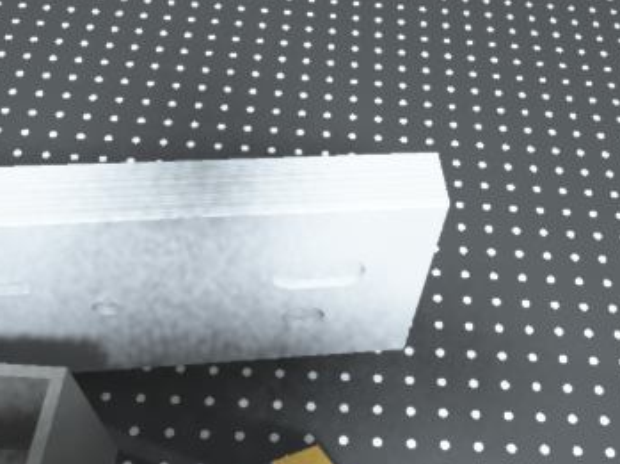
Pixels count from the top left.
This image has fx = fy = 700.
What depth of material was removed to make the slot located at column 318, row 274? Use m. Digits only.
0.003
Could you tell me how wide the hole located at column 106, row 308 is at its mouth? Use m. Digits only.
0.009
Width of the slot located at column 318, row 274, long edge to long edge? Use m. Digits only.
0.016
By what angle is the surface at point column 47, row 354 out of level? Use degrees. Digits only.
90
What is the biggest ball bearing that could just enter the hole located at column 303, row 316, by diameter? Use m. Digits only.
0.015
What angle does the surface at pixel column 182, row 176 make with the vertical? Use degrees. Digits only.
90
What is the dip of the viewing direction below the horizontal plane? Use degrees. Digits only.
55
